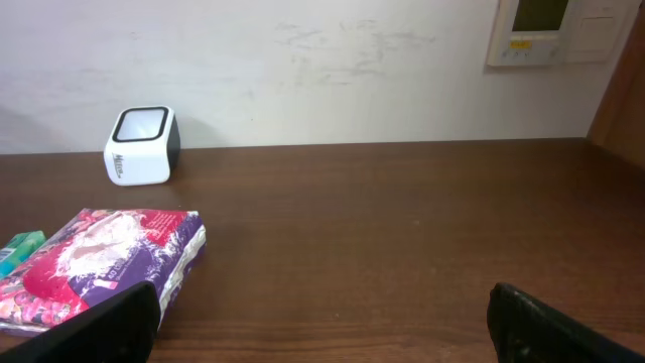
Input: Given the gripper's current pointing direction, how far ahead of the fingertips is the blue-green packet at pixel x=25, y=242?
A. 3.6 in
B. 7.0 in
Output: B
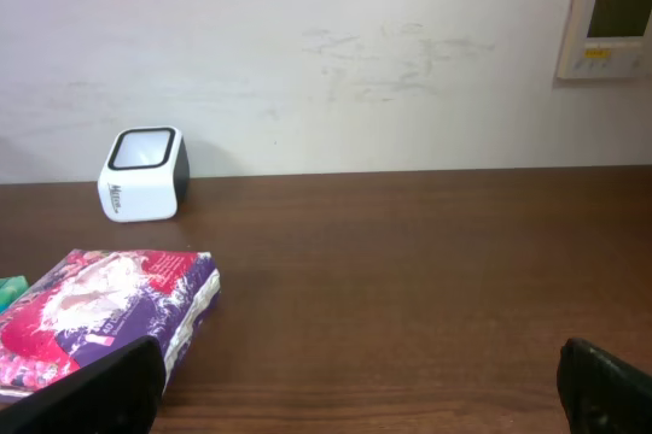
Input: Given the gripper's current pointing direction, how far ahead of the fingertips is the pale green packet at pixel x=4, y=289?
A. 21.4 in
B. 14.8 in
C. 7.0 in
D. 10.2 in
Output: C
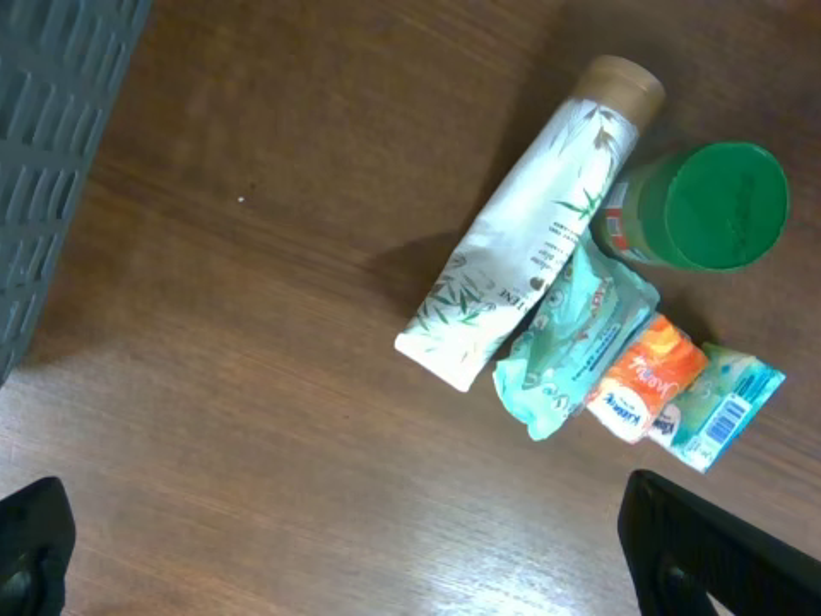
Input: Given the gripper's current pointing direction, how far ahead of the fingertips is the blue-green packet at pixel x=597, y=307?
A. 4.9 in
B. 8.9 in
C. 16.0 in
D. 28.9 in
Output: B
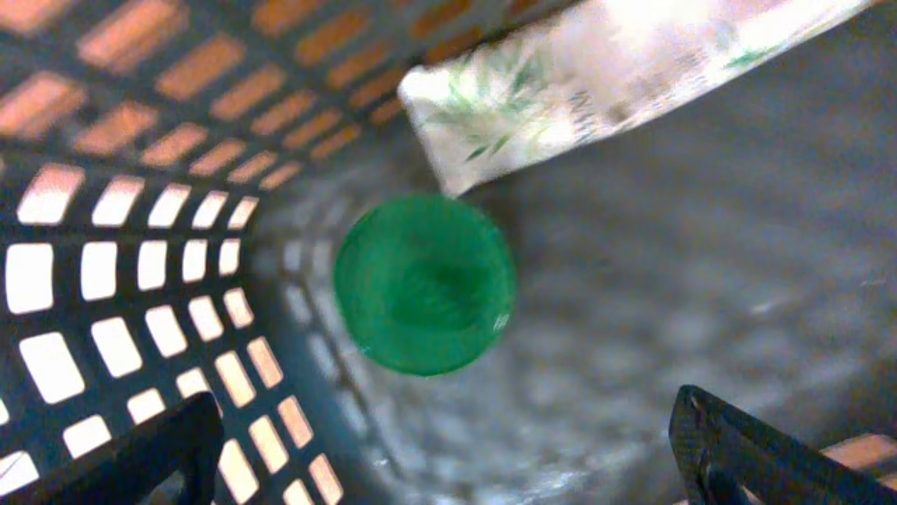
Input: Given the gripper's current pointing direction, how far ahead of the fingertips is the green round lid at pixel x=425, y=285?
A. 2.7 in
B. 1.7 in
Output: A
